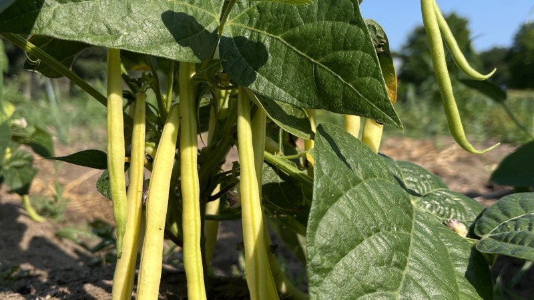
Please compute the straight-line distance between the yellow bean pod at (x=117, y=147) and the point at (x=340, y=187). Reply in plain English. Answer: The direct distance between the yellow bean pod at (x=117, y=147) and the point at (x=340, y=187) works out to 5.3 inches.
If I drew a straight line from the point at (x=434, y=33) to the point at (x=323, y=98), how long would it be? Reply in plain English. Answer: A string stretched from the point at (x=434, y=33) to the point at (x=323, y=98) would measure 3.3 inches.
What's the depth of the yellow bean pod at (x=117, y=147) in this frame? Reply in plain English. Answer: The distance between the lens and the yellow bean pod at (x=117, y=147) is 19.2 inches.
